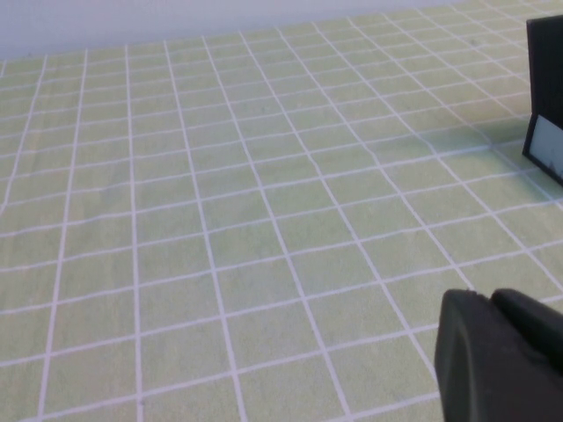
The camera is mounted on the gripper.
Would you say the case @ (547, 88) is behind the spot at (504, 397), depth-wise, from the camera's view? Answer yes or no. yes
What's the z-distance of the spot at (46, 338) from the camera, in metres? about 0.300 m
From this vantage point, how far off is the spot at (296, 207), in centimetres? about 38.3 cm
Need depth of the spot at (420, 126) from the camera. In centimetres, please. about 46.8 cm
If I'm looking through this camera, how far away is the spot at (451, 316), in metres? about 0.102 m
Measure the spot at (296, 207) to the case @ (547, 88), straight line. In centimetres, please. about 20.5 cm
